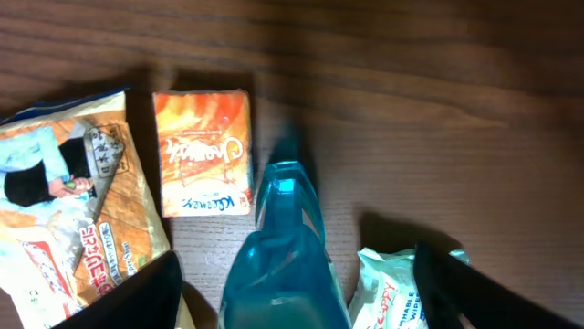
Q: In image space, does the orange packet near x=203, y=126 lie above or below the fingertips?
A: Above.
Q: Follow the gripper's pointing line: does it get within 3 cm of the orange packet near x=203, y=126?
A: No.
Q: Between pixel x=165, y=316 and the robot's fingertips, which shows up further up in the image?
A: The robot's fingertips.
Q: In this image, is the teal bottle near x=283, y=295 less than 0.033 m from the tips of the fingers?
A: Yes.
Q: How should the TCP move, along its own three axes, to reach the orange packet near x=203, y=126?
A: Left: 4.7 cm, up: 2.2 cm and forward: 8.3 cm.
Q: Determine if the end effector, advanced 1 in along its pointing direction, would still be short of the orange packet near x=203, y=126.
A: Yes.
